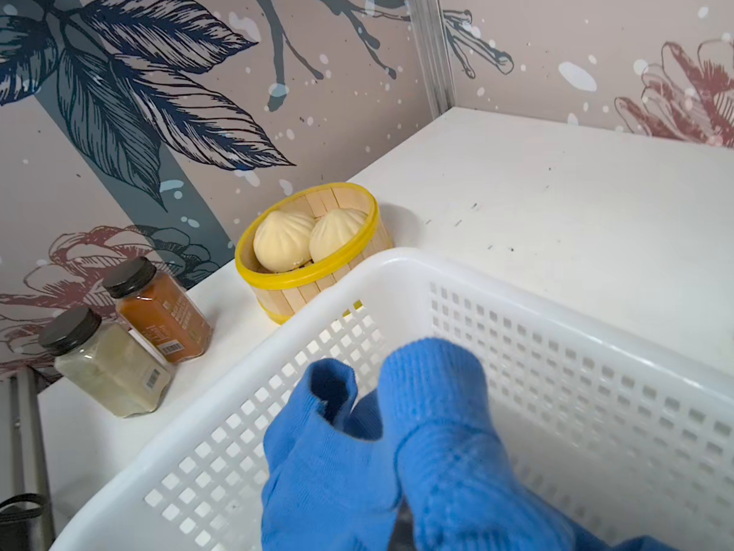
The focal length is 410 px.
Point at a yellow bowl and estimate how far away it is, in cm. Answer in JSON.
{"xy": [286, 291], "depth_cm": 40.4}
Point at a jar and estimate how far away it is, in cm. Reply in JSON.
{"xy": [104, 359], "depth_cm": 35.7}
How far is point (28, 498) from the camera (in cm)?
34.0
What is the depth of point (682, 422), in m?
0.199
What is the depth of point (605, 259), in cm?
40.0
